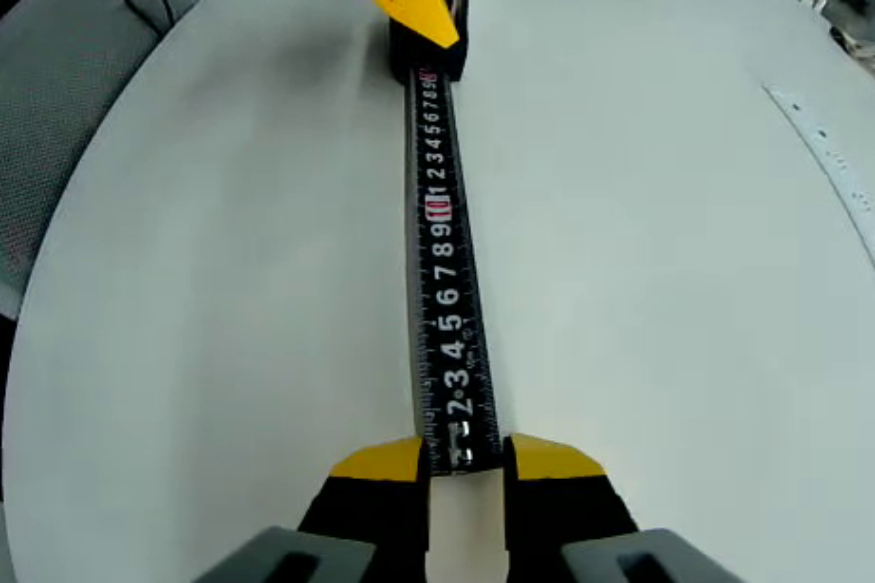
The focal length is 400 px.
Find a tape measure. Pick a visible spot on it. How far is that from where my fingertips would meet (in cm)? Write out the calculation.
Where the fingertips would meet: at (482, 432), depth ≈ 12.5 cm
Tape measure: at (456, 407), depth ≈ 11.6 cm
Forward = object depth − fingertip depth = 11.6 − 12.5 = -0.9 cm
Right of the fingertips ≈ -0.8 cm
Down from the fingertips ≈ -1.4 cm
Straight-line distance = √(forward² + right² + down²) = √((-0.9)² + (-0.8)² + (-1.4)²) = 1.8 cm
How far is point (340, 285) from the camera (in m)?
0.16
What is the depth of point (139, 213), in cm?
17.3
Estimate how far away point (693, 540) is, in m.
0.11
